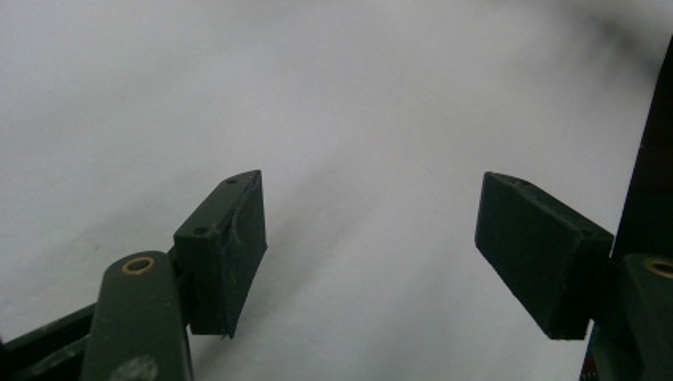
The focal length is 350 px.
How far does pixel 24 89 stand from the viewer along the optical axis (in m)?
0.130

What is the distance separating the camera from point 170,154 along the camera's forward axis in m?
0.139

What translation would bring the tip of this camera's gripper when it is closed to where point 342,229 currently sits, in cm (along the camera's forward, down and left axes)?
(3.9, 1.5, 0.8)

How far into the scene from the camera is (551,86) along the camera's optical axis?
253mm

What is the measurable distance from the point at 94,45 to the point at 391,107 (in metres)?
0.142

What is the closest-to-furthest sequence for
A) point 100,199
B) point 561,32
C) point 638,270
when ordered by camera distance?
point 638,270 < point 100,199 < point 561,32

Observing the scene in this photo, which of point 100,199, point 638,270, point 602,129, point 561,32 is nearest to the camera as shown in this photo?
point 638,270

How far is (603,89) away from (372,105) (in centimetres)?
22.0

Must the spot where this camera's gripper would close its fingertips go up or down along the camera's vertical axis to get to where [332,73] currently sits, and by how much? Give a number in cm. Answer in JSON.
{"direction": "up", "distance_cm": 6.5}

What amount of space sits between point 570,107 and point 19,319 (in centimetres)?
32.0

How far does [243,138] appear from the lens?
0.152 m

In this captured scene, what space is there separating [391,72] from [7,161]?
17.8cm

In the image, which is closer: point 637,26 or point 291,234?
point 291,234

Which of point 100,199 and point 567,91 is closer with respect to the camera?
point 100,199

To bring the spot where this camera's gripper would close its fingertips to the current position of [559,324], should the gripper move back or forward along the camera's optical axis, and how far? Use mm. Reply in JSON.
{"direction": "back", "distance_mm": 37}

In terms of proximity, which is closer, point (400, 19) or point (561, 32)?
point (400, 19)

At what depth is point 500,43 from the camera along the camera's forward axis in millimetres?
253

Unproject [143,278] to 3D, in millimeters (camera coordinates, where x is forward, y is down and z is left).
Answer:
(63, 16, 36)

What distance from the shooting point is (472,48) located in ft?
0.784

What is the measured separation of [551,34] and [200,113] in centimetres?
29.0

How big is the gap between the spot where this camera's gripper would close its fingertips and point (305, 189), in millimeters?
47

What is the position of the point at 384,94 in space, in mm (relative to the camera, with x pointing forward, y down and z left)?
(192, -54, -27)

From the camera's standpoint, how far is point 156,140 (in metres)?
0.139

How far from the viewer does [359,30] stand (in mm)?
207

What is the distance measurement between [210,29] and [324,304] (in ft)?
0.466

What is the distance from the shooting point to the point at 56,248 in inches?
4.45

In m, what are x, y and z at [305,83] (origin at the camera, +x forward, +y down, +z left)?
(0.177, -0.055, 0.016)
